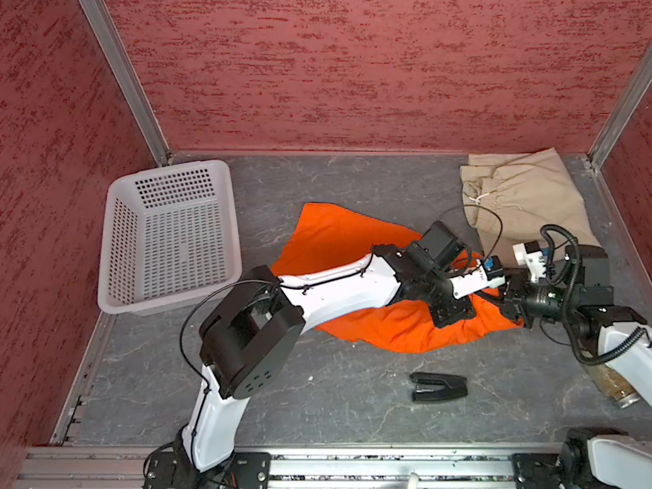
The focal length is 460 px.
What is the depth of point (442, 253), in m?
0.71
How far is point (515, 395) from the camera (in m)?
0.85
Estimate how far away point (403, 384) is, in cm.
85.5
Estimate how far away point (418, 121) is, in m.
1.18
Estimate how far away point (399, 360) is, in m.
0.89
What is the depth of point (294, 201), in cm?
113.7
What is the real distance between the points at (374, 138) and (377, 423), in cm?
70.5
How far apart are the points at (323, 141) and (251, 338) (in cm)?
81.0
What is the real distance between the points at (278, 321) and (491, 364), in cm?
55.4
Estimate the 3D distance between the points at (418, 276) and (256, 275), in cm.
24.7
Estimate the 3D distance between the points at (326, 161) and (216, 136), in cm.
30.5
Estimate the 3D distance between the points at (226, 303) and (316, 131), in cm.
75.0
